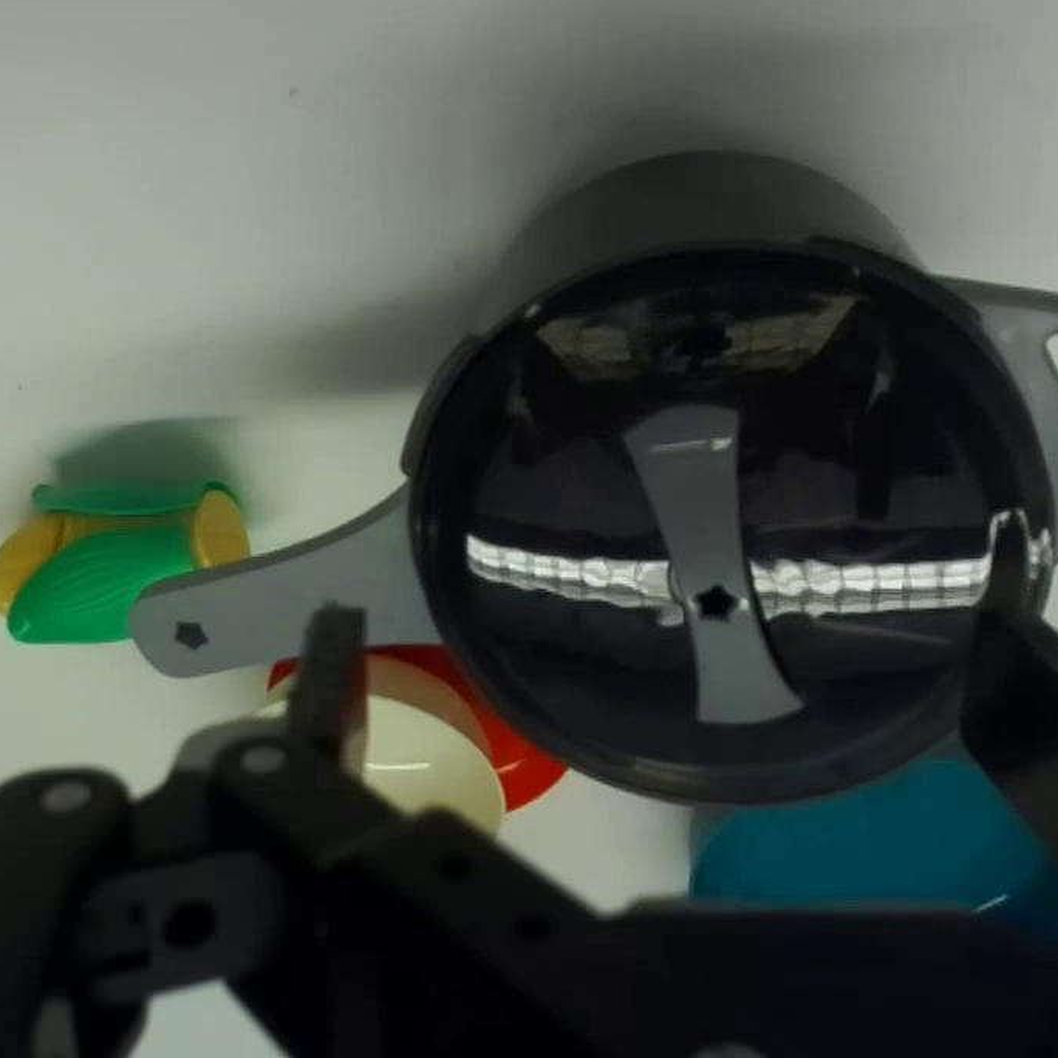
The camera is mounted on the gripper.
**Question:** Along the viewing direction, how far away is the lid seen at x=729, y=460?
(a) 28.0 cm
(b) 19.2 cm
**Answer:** b

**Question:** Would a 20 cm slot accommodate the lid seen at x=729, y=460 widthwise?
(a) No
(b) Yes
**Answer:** b

